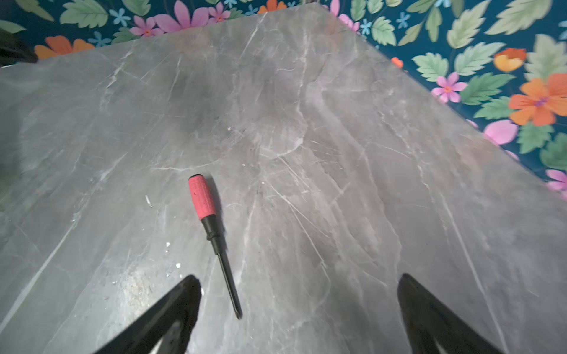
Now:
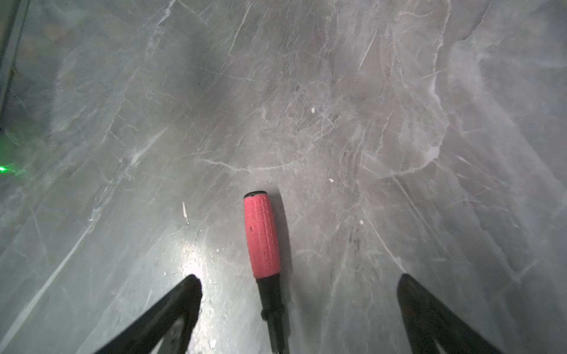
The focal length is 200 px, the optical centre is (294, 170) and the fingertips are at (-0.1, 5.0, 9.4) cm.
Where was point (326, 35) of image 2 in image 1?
[233, 85]
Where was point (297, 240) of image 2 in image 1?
[226, 200]
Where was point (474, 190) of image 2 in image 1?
[321, 156]
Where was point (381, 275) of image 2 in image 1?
[275, 206]
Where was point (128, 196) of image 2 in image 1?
[102, 199]
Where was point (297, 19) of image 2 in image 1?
[213, 77]
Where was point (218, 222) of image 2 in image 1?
[173, 201]
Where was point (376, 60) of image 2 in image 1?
[265, 96]
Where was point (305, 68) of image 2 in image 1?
[222, 106]
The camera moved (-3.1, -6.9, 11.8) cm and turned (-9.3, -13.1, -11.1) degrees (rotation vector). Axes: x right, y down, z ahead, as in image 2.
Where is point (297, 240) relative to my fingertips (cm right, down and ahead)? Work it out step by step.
Match in image 1: (226, 200)
Lens distortion: small
Without the rotation = (226, 200) rotated by (9.3, 13.1, 11.1) degrees = (273, 158)
Parallax in y = 158 - 240 = -82 px
Pixels from centre = 158 - 170 = -12 px
Depth = (focal length · move down - pixels from centre · move ahead) / parallax = (200 · (-6.9) - (-12) · 11.8) / (-82) = (-1380 - (-141.6)) / (-82) = -1238.4 / (-82) = 15.1 cm
Right of the camera ≈ 0.2 cm
Down from the camera ≈ 5.0 cm
Offset = (right, down, depth) - fingertips = (0.2, 5.0, 15.1) - (-0.1, 5.0, 9.4) = (0.3, 0.0, 5.7) cm
Would the fingertips close on that exact spot? no
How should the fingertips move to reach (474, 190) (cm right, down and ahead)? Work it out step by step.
Match in image 1: (321, 156)
Lens distortion: small
Without the rotation = (321, 156) rotated by (9.3, 13.1, 11.1) degrees = (377, 132)
Parallax in x = 377 - 474 = -97 px
Pixels from centre = 377 - 294 = 83 px
Depth = (focal length · move right - pixels from centre · move ahead) / parallax = (200 · (-3.1) - 83 · 11.8) / (-97) = (-620 - 979.4) / (-97) = -1599.4 / (-97) = 16.5 cm
Right of the camera = (x - centre x) · depth / focal length = (474 - 294) · 16.5 / 200 = 14.8 cm
Down from the camera = (y - centre y) · depth / focal length = (190 - 170) · 16.5 / 200 = 1.6 cm
Offset = (right, down, depth) - fingertips = (14.8, 1.6, 16.5) - (-0.1, 5.0, 9.4) = (14.9, -3.4, 7.1) cm
Would the fingertips close on that exact spot? no
